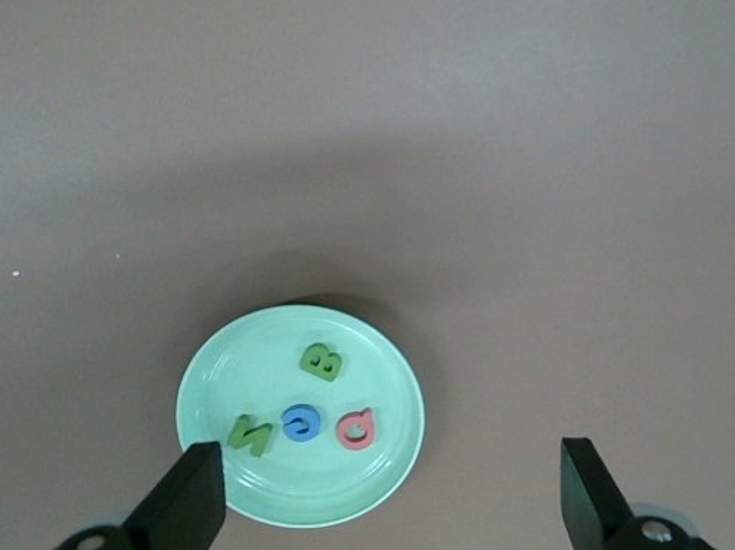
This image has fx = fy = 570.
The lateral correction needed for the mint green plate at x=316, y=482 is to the left.
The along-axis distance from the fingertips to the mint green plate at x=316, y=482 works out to 31.0 centimetres.
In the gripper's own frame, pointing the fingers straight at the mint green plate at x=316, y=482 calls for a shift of 8.4 centimetres left and 18.7 centimetres down.
